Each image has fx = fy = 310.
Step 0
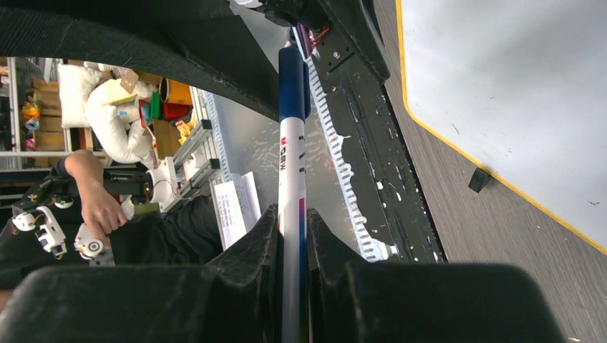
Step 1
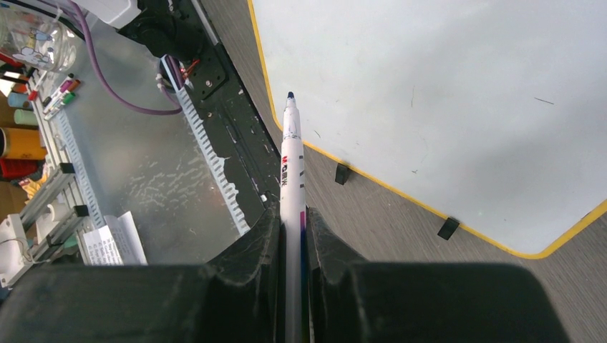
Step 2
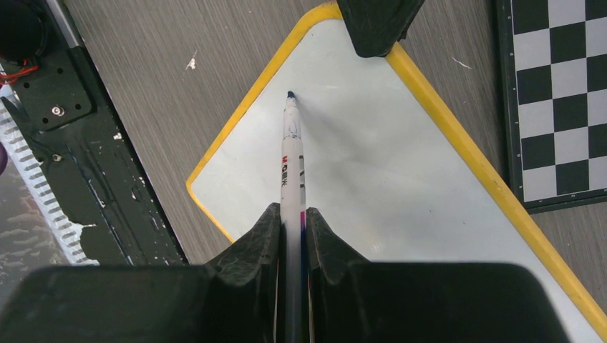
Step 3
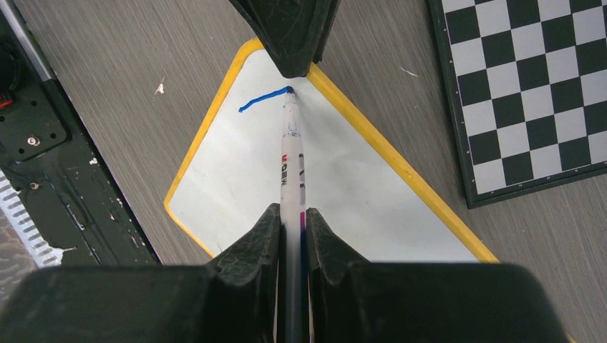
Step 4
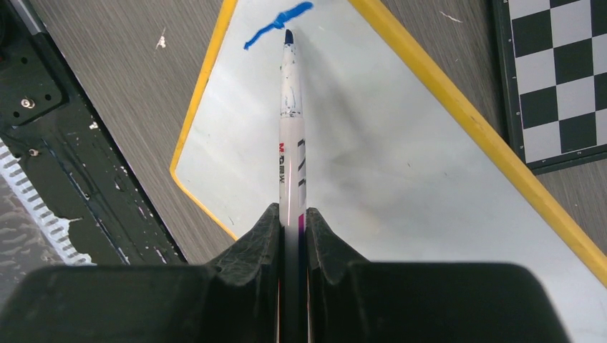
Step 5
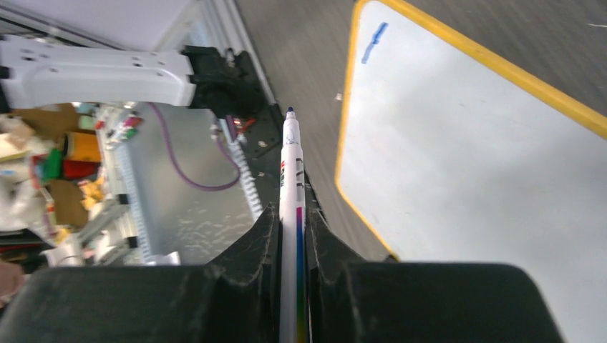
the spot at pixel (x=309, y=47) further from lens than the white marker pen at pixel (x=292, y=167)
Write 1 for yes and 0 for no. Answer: 1
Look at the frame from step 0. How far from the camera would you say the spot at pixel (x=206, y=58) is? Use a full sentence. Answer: The distance from the camera to the spot at pixel (x=206, y=58) is 0.1 m.
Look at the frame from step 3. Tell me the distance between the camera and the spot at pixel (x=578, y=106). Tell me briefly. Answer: The spot at pixel (x=578, y=106) sits 0.4 m from the camera.
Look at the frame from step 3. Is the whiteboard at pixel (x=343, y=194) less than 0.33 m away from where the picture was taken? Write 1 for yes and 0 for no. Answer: 1
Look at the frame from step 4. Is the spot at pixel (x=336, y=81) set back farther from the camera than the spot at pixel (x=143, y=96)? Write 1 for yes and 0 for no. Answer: 0
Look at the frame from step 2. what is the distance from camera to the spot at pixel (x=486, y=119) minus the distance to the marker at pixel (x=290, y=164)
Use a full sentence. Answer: The range offset of the spot at pixel (x=486, y=119) beyond the marker at pixel (x=290, y=164) is 0.2 m.
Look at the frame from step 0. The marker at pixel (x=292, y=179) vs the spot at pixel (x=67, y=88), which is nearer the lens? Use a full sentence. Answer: Of the marker at pixel (x=292, y=179) and the spot at pixel (x=67, y=88), the lower depth value goes to the marker at pixel (x=292, y=179).
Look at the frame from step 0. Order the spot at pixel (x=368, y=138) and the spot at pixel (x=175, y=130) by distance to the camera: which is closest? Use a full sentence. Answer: In the comparison between the spot at pixel (x=368, y=138) and the spot at pixel (x=175, y=130), the closer to the camera is the spot at pixel (x=368, y=138).
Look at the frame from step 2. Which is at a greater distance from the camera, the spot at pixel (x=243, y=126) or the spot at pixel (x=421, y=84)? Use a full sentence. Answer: Of the two, the spot at pixel (x=243, y=126) and the spot at pixel (x=421, y=84), the farther is the spot at pixel (x=243, y=126).
